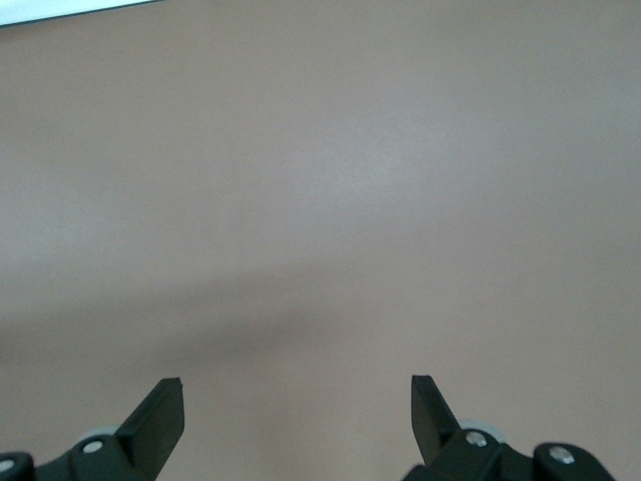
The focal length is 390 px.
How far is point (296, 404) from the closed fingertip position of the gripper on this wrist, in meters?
0.540

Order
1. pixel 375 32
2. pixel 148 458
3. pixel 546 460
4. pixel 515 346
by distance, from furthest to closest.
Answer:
pixel 515 346
pixel 375 32
pixel 148 458
pixel 546 460

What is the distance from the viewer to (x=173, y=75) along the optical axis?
0.615 metres

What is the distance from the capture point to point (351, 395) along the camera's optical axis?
65.5 centimetres

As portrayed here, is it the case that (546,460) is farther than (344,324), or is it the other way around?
(344,324)

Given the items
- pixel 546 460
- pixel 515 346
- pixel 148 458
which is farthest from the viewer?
pixel 515 346

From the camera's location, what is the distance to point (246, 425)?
2.169 ft

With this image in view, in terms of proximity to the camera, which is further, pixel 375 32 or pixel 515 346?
pixel 515 346

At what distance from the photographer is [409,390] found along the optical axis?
2.142 ft

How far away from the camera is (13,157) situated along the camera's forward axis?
62.8 cm

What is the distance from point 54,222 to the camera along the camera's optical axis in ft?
2.088

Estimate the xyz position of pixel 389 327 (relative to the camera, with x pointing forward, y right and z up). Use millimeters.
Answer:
(644, 110, -141)

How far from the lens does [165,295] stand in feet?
2.113

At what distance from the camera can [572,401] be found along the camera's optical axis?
2.138 ft

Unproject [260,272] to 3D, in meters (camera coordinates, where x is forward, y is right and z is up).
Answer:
(0.639, -0.102, -0.049)

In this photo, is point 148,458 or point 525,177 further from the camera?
point 525,177

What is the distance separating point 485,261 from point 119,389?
653 millimetres

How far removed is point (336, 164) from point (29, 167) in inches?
19.78

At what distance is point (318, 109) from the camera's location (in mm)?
616

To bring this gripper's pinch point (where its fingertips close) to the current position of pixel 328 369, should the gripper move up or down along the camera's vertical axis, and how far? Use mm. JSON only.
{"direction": "down", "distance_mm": 154}

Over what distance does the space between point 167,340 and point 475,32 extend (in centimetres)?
70.5

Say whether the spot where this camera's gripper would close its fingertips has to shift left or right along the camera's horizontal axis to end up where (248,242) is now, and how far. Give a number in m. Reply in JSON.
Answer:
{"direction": "left", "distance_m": 0.111}

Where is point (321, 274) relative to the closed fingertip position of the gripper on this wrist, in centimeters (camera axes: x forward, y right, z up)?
(47.4, 0.7, 0.7)

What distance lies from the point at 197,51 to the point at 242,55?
72 millimetres

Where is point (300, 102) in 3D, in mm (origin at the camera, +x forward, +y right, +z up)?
(616, -35, 222)

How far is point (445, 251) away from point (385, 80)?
0.949ft

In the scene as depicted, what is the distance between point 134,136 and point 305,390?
505 mm
